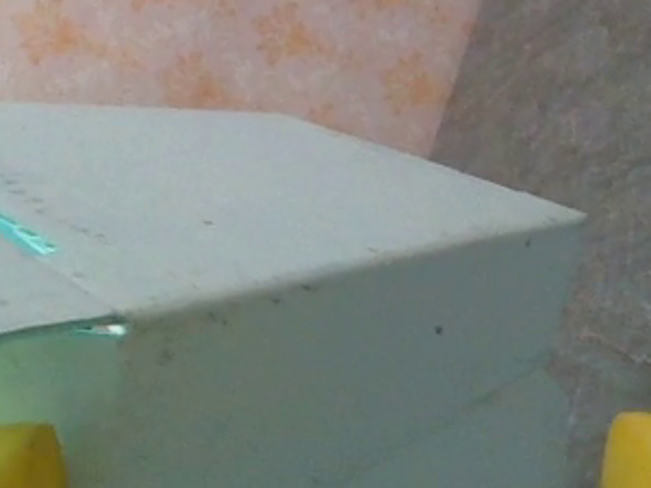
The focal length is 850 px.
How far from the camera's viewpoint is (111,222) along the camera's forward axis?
12.2 centimetres

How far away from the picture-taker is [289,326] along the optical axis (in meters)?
0.117

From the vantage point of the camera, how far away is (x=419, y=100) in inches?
30.22

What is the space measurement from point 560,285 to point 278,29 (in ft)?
1.864

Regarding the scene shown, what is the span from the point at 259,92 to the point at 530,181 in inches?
10.72

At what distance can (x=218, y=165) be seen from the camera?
0.170 metres

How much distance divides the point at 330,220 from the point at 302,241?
0.64 inches

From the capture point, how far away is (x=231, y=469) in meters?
0.117

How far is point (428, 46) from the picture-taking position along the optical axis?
76.2 centimetres

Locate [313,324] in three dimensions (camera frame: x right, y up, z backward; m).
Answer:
(-0.002, -0.011, -0.122)

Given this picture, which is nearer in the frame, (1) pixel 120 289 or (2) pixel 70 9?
(1) pixel 120 289

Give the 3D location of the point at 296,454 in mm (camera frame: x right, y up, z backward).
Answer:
(-4, -30, -128)

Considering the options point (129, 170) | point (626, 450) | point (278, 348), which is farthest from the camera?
point (129, 170)

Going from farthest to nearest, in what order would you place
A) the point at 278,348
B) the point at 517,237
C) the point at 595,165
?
the point at 595,165, the point at 517,237, the point at 278,348

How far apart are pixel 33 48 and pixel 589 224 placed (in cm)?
46.1

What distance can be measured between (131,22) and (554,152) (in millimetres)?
369

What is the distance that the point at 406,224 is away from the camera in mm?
158

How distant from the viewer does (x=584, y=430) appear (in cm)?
43.5

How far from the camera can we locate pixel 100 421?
0.097m

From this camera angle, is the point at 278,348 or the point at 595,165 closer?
the point at 278,348

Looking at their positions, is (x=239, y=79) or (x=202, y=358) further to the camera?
(x=239, y=79)

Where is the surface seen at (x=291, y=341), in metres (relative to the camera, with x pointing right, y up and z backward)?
(-0.005, -0.013, -0.119)
